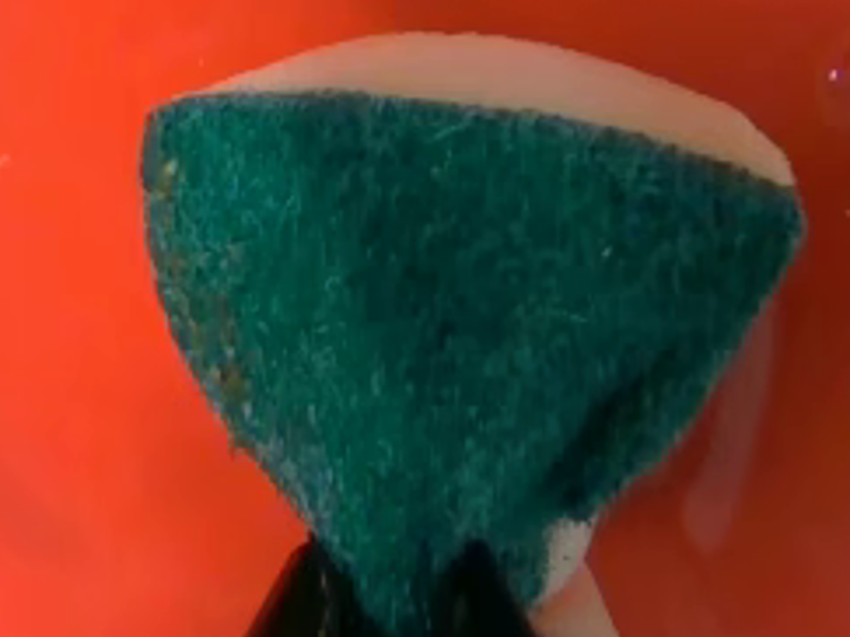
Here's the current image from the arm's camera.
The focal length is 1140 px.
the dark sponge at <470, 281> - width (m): 0.04
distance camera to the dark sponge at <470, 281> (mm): 82
